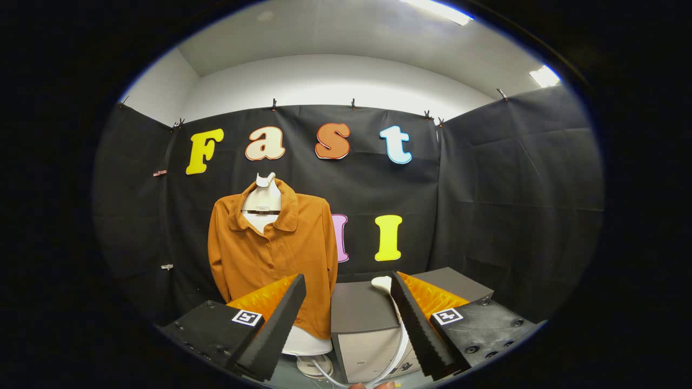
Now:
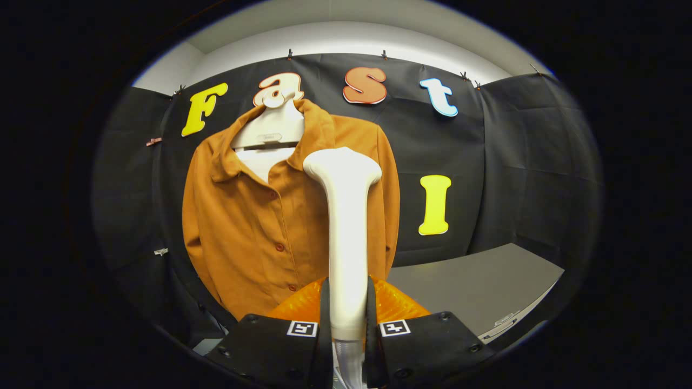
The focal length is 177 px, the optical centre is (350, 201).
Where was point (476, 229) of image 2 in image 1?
[431, 256]
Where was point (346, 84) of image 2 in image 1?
[317, 141]
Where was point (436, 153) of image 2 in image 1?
[388, 197]
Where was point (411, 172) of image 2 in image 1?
[367, 214]
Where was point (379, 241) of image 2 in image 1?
[322, 266]
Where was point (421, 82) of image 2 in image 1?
[381, 132]
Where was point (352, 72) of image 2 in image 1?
[323, 129]
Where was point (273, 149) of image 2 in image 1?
[265, 214]
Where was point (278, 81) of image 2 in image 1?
[264, 135]
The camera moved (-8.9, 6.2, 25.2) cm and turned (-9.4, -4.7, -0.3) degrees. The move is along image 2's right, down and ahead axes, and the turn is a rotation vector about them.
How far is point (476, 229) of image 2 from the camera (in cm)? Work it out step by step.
In image 1: (431, 256)
Lens distortion: too large to triangulate
Depth ≈ 80.9 cm
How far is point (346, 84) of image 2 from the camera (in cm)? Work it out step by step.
In image 1: (317, 141)
Lens distortion: too large to triangulate
Depth ≈ 64.3 cm
